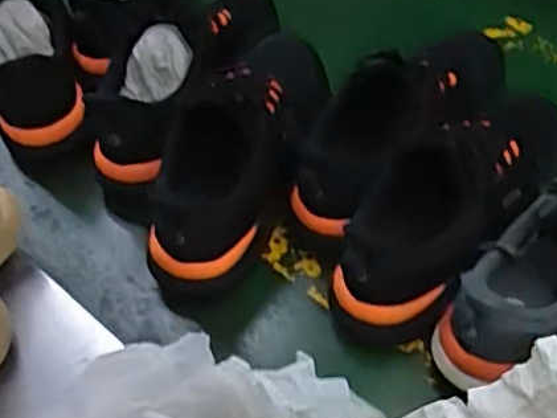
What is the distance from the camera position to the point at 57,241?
31.00 inches

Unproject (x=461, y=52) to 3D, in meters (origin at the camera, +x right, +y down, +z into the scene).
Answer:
(0.198, -0.170, 0.824)

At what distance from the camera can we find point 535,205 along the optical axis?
60.6cm

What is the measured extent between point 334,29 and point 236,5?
0.21m

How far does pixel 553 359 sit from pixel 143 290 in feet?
1.77

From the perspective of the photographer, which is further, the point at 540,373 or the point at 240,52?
the point at 240,52

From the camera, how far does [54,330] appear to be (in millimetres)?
681

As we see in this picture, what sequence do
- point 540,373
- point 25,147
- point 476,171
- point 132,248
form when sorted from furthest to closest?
point 25,147, point 132,248, point 476,171, point 540,373

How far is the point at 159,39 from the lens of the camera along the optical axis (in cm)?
76.8

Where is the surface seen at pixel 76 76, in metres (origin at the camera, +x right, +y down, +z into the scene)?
(-0.225, -0.148, 0.877)

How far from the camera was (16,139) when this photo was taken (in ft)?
2.69

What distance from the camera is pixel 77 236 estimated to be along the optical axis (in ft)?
2.60

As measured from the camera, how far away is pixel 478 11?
107.7 centimetres

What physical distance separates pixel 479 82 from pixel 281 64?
217 millimetres

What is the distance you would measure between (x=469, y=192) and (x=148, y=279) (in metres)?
0.31

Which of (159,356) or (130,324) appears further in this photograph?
(130,324)

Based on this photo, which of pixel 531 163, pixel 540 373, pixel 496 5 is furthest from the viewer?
pixel 496 5

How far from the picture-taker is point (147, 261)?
2.368ft

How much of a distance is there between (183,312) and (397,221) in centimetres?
23.9

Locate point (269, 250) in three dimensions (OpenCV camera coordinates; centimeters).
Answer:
(-0.9, 4.1, 74.3)

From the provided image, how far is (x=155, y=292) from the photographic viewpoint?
0.73 meters

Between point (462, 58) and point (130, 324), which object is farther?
point (462, 58)

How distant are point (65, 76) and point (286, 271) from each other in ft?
1.14
